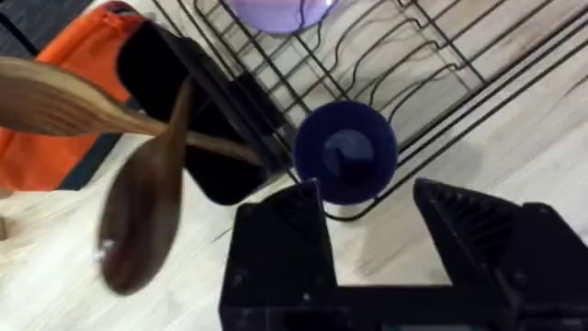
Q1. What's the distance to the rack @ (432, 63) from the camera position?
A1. roughly 0.342 m

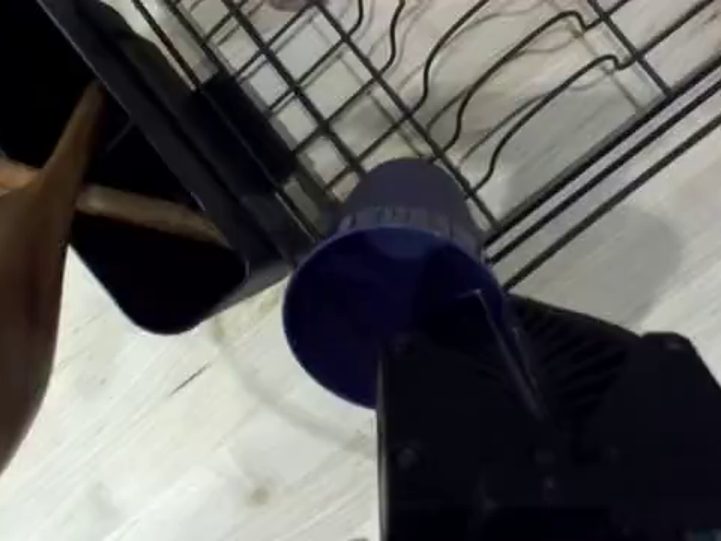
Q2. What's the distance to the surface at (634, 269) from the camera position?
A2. roughly 0.302 m

